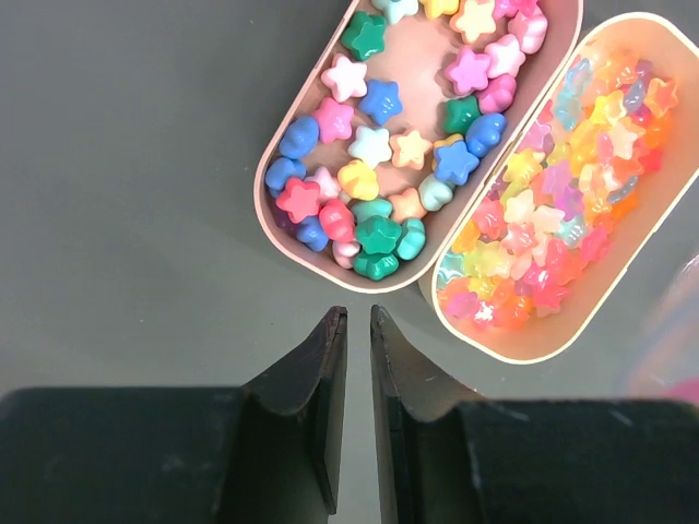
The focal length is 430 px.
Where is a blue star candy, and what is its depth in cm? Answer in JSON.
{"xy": [382, 104], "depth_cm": 22.4}
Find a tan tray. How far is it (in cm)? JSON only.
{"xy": [647, 33], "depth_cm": 21.6}
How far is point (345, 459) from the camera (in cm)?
30.1
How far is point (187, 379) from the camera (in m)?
0.269
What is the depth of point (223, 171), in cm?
23.8
